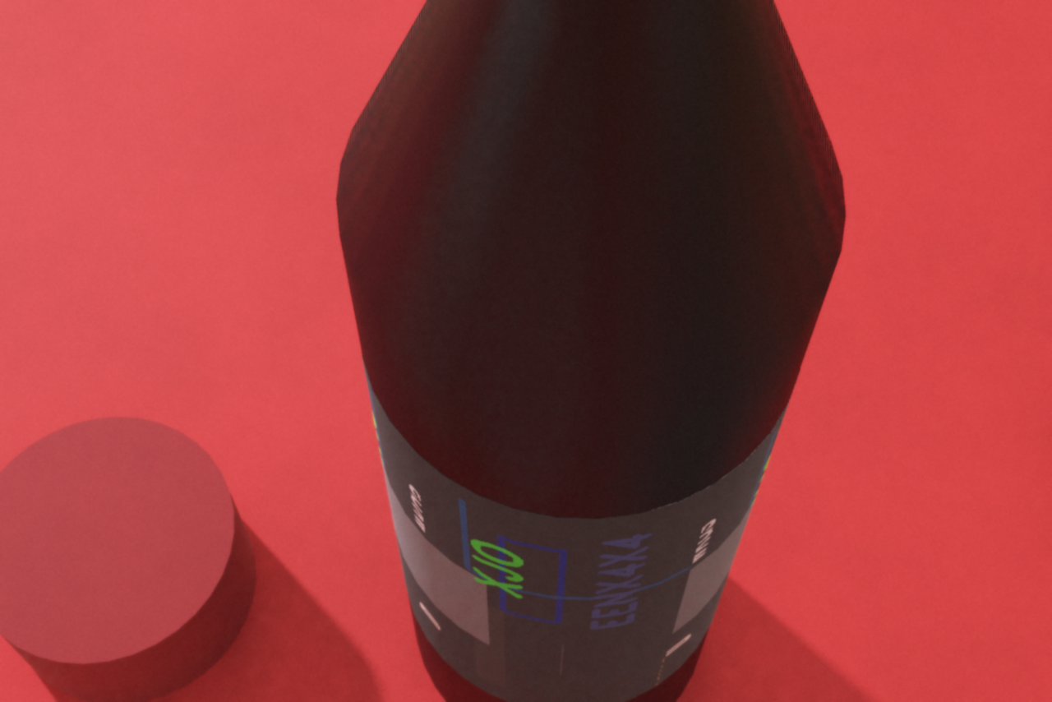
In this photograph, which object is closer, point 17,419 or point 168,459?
point 168,459

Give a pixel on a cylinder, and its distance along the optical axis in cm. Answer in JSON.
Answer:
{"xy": [121, 560], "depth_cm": 34.8}

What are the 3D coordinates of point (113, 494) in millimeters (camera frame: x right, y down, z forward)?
(-102, 35, 356)

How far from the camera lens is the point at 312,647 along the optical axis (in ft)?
1.221

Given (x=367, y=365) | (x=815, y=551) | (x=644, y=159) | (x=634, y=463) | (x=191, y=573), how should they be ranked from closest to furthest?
(x=644, y=159) → (x=634, y=463) → (x=367, y=365) → (x=191, y=573) → (x=815, y=551)

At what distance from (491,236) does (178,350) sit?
0.823ft

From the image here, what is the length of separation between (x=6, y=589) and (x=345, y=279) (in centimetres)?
13.4

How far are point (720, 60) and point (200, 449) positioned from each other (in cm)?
22.6

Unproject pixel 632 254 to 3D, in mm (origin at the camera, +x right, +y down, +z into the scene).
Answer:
(13, -12, 182)

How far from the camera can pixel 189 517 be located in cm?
35.3

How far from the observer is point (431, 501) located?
0.811 ft

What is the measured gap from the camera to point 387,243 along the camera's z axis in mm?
198

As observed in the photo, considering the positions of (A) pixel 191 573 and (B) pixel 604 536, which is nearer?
(B) pixel 604 536

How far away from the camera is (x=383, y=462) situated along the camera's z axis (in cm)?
27.3

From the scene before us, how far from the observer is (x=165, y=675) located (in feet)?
1.165

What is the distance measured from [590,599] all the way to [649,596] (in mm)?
13

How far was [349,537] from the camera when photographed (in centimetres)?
38.7

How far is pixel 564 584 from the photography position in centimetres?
25.4
